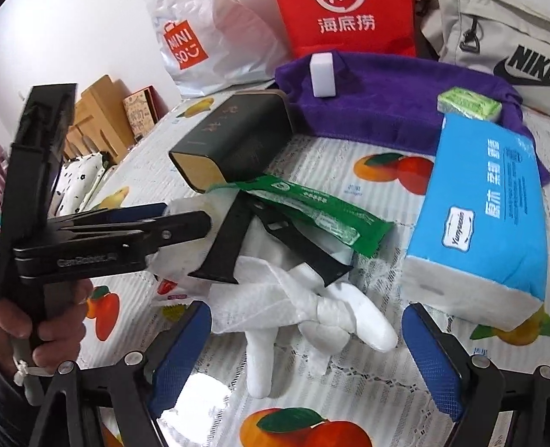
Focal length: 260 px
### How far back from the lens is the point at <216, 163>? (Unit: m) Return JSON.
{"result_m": 0.222}

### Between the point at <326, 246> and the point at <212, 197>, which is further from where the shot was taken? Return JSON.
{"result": "point at <212, 197>"}

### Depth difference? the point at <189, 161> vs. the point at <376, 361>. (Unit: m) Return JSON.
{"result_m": 0.107}

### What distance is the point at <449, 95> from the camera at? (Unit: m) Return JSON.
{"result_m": 0.241}

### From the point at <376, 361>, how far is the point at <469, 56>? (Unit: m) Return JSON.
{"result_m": 0.422}

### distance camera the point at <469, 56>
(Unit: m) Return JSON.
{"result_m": 0.253}

